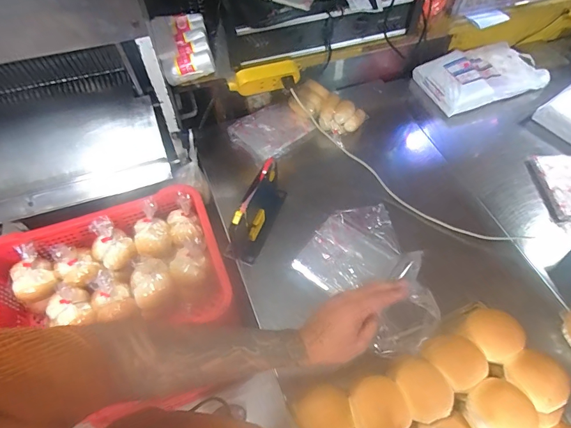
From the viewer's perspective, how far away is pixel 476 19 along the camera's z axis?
987mm

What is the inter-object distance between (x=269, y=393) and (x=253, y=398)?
0.06 m

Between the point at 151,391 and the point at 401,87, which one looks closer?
the point at 151,391

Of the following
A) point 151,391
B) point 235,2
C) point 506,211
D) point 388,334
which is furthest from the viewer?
point 506,211

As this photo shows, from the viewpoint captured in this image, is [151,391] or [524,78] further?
[524,78]

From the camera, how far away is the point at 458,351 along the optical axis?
2.092 ft

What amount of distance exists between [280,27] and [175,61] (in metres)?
0.24

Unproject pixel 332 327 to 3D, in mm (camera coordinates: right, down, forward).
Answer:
(63, 152, 507)

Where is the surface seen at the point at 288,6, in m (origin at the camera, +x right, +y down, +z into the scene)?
(0.006, -0.430, 0.785)

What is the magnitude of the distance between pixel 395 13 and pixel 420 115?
32.0 centimetres

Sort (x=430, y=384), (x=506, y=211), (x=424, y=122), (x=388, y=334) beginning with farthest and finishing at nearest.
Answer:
1. (x=424, y=122)
2. (x=506, y=211)
3. (x=430, y=384)
4. (x=388, y=334)

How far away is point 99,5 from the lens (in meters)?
0.62

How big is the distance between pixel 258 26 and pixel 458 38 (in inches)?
26.50

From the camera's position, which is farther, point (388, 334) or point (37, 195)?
point (37, 195)

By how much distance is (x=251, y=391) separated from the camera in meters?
1.39

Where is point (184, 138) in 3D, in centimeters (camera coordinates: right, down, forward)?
(-24.0, -17.8, 89.7)

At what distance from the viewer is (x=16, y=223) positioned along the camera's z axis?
1058 millimetres

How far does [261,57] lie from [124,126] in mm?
388

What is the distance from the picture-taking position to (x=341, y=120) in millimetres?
993

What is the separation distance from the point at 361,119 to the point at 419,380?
67.9 centimetres

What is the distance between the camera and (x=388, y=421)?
0.57m

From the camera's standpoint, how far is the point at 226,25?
873 millimetres

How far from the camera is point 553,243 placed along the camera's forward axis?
3.027 ft
